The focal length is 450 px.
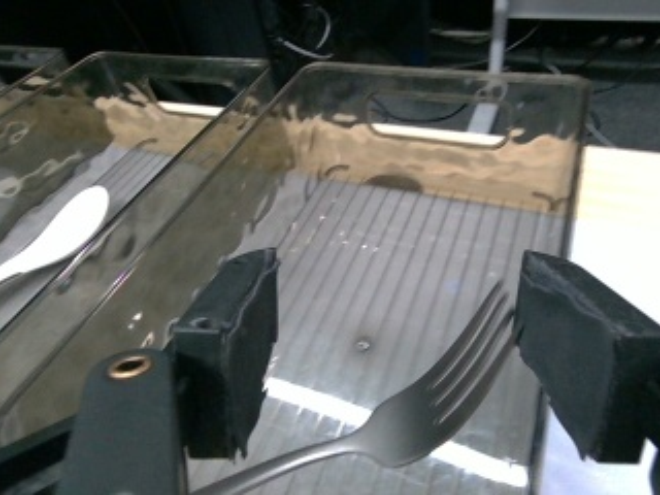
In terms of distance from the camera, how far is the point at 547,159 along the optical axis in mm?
243

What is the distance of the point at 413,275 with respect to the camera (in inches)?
9.45

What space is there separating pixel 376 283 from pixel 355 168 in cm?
9.4

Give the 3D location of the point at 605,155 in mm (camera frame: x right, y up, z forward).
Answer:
(180, 60, 283)

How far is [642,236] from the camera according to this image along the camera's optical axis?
0.23 meters

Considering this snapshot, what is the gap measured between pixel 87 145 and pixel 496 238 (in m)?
0.32

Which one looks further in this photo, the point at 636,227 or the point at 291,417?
the point at 636,227

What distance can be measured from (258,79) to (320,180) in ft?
0.25

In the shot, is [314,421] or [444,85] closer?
[314,421]

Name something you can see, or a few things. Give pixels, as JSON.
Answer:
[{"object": "fork", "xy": [411, 419]}]

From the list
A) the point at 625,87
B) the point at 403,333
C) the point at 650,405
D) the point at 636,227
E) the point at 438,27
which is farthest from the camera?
the point at 438,27

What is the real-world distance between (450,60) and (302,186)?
157.3 centimetres

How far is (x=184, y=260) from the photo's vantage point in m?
0.20

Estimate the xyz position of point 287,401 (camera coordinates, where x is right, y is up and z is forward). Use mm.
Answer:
(-19, -70, 205)

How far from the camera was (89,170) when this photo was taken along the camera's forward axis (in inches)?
14.17

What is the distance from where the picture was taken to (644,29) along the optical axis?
1482 millimetres

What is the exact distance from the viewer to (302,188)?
0.945 feet

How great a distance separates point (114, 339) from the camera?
178mm
